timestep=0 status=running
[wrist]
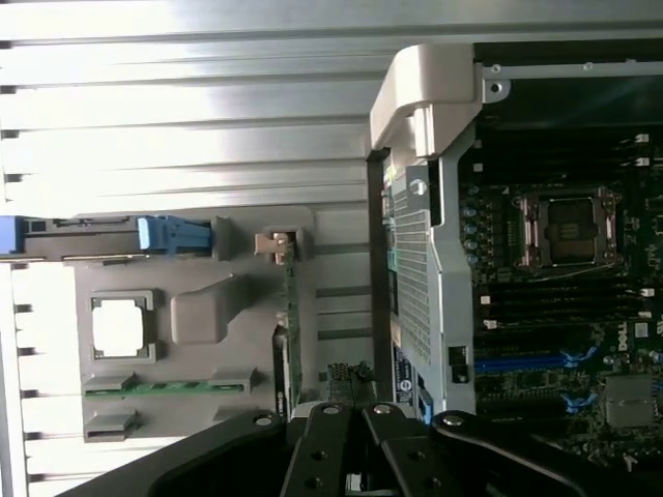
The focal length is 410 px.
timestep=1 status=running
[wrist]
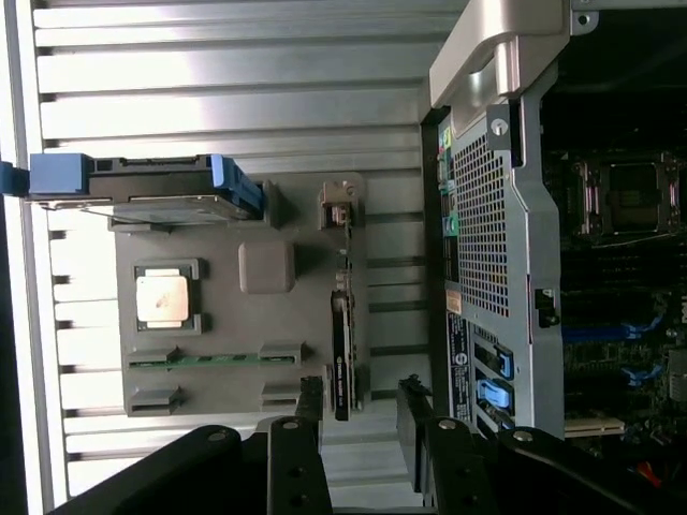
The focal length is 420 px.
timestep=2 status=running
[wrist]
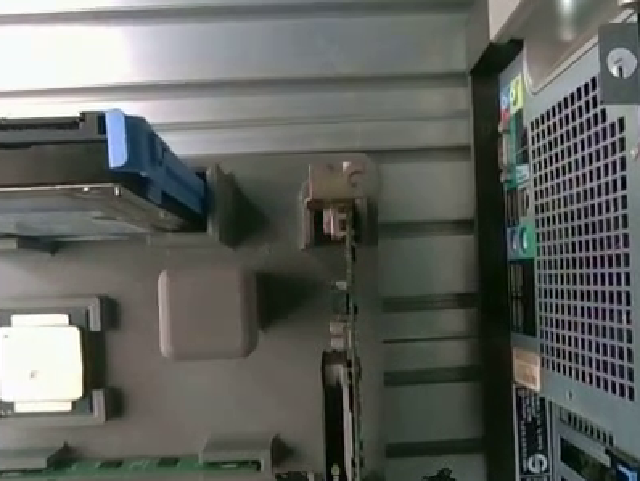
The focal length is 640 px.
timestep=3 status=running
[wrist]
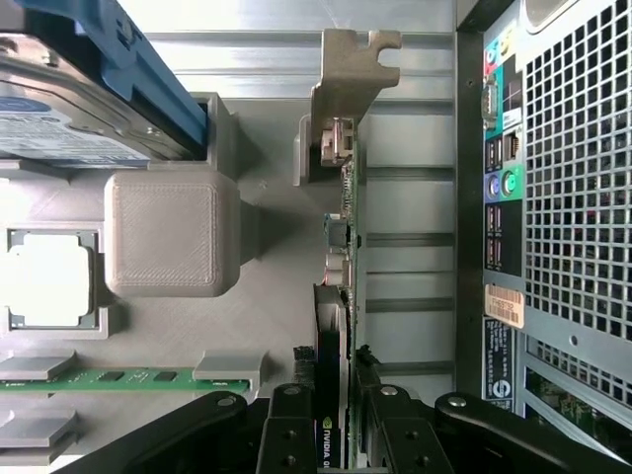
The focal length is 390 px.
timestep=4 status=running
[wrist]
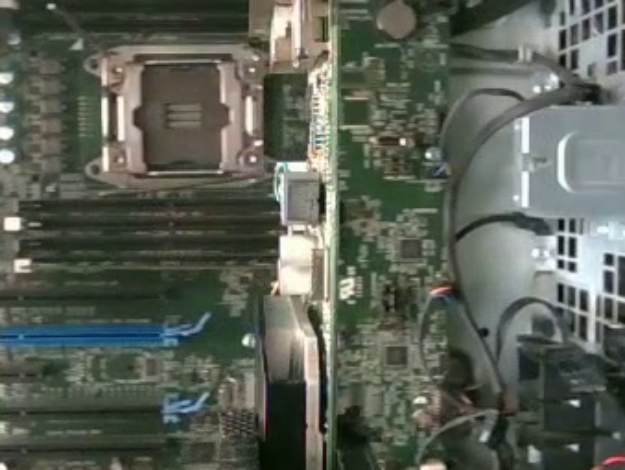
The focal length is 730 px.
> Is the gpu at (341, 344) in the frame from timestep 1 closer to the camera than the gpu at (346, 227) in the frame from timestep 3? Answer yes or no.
No
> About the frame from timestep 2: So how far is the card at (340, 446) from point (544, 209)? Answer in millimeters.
Roughly 136 mm
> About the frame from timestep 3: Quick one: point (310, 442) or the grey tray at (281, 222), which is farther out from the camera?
The grey tray at (281, 222)
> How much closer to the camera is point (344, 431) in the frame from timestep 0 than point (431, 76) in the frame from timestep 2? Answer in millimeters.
253 mm
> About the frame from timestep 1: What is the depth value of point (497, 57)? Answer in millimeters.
Roughly 220 mm
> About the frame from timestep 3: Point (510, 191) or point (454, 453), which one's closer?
Point (454, 453)
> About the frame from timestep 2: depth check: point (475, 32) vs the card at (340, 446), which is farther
Point (475, 32)
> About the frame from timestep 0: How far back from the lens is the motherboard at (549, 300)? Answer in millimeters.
Roughly 365 mm
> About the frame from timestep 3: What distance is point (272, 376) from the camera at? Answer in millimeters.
Roughly 231 mm
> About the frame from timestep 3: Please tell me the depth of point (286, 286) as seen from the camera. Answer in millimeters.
Roughly 230 mm
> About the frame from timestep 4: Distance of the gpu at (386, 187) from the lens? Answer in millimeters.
Roughly 396 mm
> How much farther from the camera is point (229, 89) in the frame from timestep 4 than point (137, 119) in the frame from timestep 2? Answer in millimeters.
193 mm
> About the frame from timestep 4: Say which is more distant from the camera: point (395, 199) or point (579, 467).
Point (395, 199)
